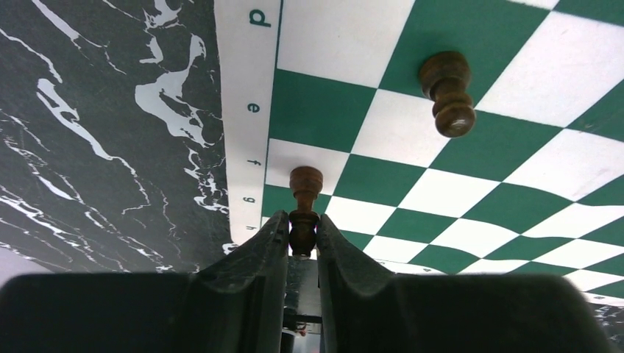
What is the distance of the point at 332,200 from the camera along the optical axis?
0.581ft

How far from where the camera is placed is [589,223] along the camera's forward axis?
16.9 centimetres

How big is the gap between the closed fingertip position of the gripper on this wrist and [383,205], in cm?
5.3

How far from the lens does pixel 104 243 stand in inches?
10.90

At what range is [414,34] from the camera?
0.315 ft

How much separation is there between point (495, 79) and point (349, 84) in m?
0.05

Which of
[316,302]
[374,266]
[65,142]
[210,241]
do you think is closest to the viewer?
[374,266]

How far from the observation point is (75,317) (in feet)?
0.10

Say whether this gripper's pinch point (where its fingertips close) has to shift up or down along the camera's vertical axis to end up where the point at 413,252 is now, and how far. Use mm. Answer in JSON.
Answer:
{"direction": "down", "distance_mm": 33}

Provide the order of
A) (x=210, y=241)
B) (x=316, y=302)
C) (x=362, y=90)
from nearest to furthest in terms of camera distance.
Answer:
(x=362, y=90)
(x=210, y=241)
(x=316, y=302)

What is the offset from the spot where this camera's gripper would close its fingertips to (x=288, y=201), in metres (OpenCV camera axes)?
(-0.008, -0.005, 0.034)

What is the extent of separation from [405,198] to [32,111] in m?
0.18

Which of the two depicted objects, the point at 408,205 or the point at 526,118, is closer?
the point at 526,118

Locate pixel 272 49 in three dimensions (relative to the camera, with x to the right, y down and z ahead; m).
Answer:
(-0.011, -0.043, 0.105)

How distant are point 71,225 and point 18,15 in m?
0.20

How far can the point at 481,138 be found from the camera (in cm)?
12.7

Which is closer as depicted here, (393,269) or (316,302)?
(393,269)

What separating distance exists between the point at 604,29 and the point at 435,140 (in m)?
0.06

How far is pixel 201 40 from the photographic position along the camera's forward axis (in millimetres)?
107

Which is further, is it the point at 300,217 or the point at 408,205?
the point at 408,205

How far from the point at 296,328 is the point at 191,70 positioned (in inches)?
16.81

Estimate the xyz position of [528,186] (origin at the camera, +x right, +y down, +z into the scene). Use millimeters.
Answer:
(105, 3, 149)

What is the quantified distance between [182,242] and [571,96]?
25.3 centimetres

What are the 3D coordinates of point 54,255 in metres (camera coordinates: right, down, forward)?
(-0.257, 0.078, 0.321)

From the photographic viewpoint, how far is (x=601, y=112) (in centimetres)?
11.1

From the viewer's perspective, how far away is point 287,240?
12.2 cm

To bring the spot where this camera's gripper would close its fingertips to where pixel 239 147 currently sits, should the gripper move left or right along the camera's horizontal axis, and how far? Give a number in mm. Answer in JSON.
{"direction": "left", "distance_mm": 29}
